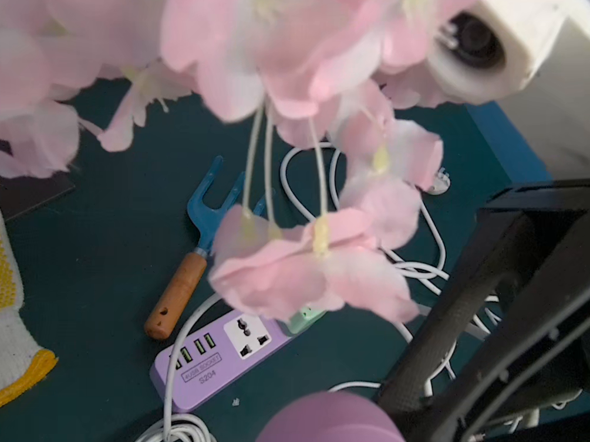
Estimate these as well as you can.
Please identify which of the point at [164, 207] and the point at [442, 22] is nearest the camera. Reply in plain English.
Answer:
The point at [442, 22], it seems.
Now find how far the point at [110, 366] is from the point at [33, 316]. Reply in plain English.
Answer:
Somewhere around 6.7 cm.
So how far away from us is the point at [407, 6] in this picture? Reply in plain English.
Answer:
The point at [407, 6] sits about 7.2 cm away.
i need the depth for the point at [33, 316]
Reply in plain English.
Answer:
Roughly 32.3 cm.
